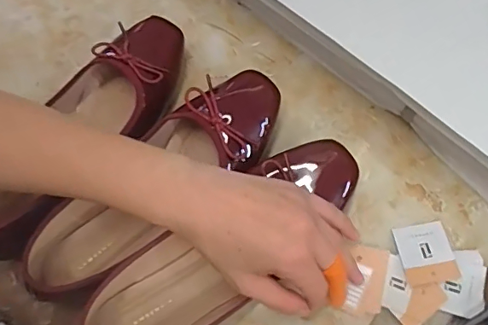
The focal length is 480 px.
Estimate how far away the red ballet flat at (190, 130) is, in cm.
40.2
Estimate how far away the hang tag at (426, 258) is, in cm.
40.3
